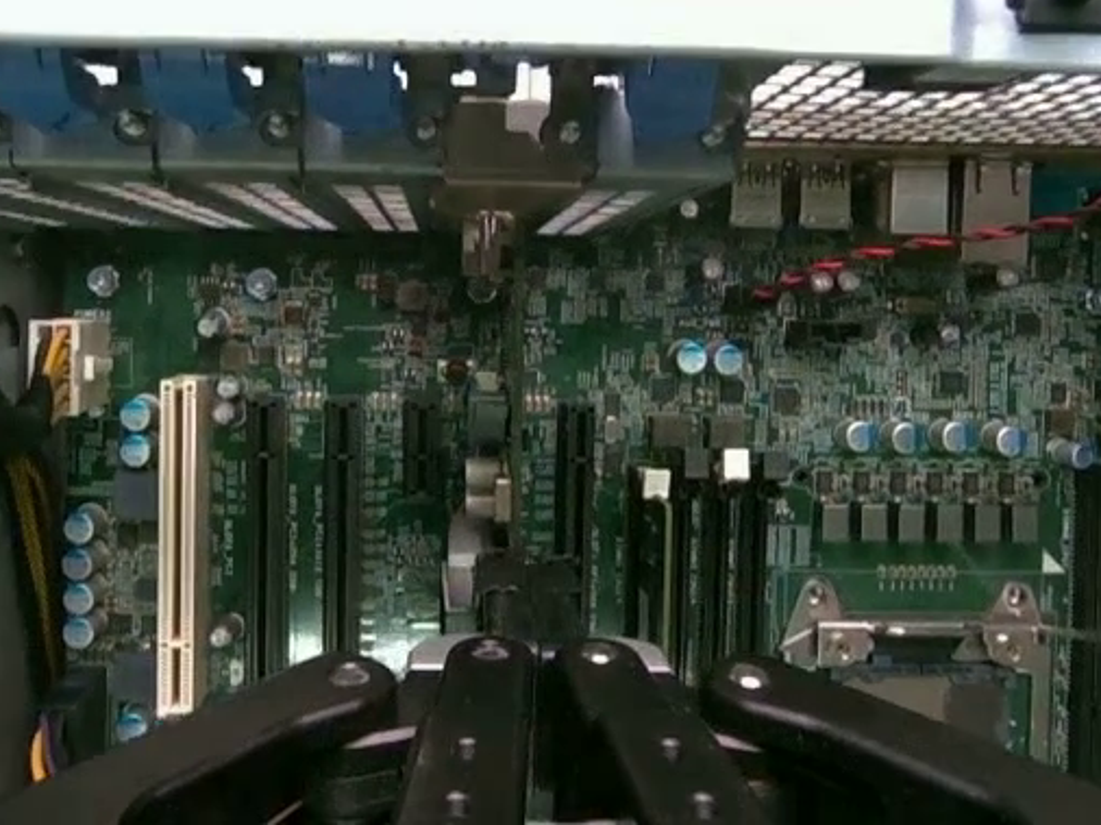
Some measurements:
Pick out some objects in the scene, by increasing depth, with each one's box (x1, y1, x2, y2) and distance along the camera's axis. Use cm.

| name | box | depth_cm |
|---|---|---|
| white expansion slot | [157, 374, 211, 718] | 21.5 |
| silver cylindrical capacitor | [61, 540, 111, 581] | 21.9 |
| silver cylindrical capacitor | [117, 433, 154, 468] | 21.9 |
| silver cylindrical capacitor | [63, 609, 107, 651] | 21.9 |
| silver cylindrical capacitor | [61, 575, 109, 616] | 21.9 |
| silver cylindrical capacitor | [120, 394, 159, 433] | 22.0 |
| black memory slot | [400, 396, 446, 501] | 22.0 |
| silver cylindrical capacitor | [63, 503, 109, 546] | 22.0 |
| black memory slot | [246, 398, 289, 679] | 22.0 |
| black memory slot | [322, 398, 363, 653] | 22.3 |
| silver cylindrical capacitor | [879, 420, 923, 455] | 22.3 |
| silver cylindrical capacitor | [833, 418, 877, 455] | 22.4 |
| silver cylindrical capacitor | [979, 420, 1027, 459] | 22.4 |
| silver cylindrical capacitor | [927, 418, 975, 455] | 22.5 |
| black memory slot | [555, 403, 596, 620] | 22.6 |
| silver cylindrical capacitor | [1044, 438, 1094, 470] | 22.7 |
| black memory slot | [731, 477, 770, 653] | 22.7 |

